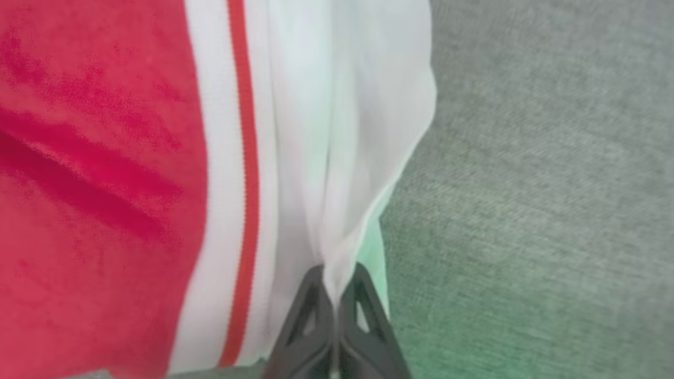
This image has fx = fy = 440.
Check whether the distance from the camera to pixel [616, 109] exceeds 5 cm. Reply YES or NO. YES
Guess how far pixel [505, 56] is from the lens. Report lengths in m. 0.115 m
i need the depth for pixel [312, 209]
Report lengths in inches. 4.0 in
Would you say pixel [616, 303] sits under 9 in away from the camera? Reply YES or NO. YES
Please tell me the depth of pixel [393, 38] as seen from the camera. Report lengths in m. 0.105 m
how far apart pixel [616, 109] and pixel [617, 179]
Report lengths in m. 0.019 m
